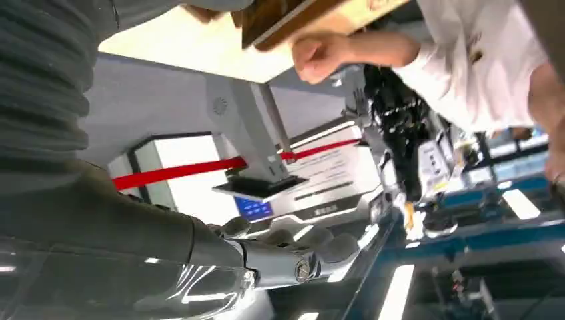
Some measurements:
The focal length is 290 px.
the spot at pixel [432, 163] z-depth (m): 1.898
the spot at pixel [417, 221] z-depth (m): 2.080
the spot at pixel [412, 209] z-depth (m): 1.991
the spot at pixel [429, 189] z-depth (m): 1.882
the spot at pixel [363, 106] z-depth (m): 1.934
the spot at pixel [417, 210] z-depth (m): 2.054
